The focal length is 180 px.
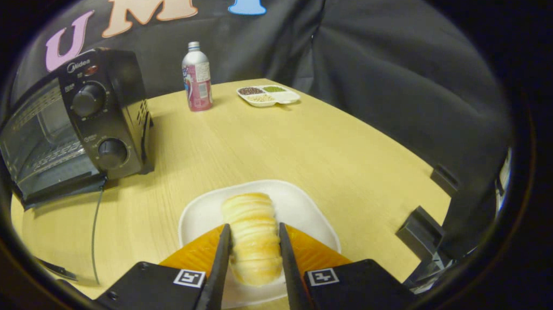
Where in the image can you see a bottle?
(197,76)

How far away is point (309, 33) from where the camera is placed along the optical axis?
2.144ft

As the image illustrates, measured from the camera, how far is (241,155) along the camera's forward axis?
0.254 metres

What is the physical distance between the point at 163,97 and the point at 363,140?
0.625 m

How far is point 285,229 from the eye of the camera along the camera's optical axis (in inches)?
4.99

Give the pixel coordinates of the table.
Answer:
[242,146]

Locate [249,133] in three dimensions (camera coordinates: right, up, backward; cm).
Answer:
(-4.7, 4.5, -30.9)

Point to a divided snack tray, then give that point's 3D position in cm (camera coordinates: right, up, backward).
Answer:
[268,95], at (-1.8, 17.9, -43.9)

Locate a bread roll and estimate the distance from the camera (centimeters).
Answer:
(251,234), 11.8 centimeters

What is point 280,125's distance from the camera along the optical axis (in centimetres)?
34.0

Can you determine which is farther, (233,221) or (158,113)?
(158,113)

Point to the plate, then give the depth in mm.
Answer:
(297, 211), 167 mm

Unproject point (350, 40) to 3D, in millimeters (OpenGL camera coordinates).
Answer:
(337, 554, -543)

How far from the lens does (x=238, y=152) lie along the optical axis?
260mm

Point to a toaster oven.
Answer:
(75, 124)

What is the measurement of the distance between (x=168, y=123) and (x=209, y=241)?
13.20 inches

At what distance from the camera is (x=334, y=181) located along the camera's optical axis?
0.214 m

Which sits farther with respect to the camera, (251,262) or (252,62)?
(252,62)

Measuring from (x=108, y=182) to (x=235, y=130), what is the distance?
24.9 centimetres

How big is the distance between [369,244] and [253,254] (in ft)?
0.392

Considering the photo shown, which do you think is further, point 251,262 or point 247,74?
point 247,74

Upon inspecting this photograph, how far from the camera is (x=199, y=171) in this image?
219 mm

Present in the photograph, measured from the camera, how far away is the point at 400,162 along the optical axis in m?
0.259
